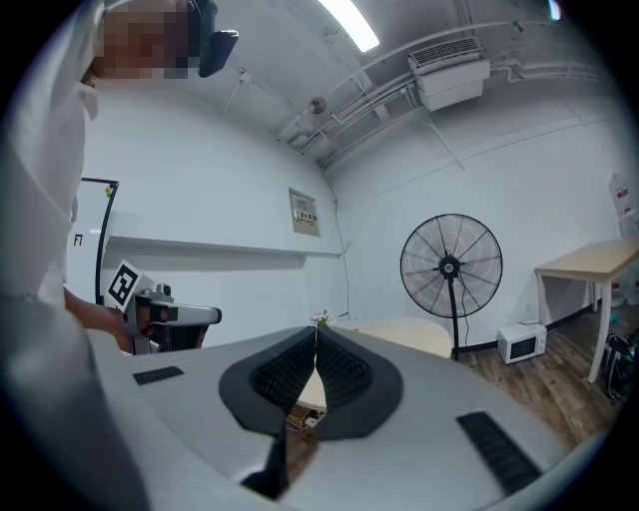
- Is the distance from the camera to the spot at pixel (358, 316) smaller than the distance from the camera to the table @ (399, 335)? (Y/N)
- N
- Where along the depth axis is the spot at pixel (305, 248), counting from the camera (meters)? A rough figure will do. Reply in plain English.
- Looking through the camera, the spot at pixel (305, 248) is about 1.6 metres away.
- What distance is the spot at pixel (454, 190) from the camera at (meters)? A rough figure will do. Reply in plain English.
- Relative to the camera, the spot at pixel (454, 190) sits at a depth of 1.4 metres.
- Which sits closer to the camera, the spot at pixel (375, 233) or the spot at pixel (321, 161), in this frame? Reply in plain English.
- When the spot at pixel (375, 233) and the spot at pixel (321, 161) are compared by distance to the camera, the closer is the spot at pixel (375, 233).
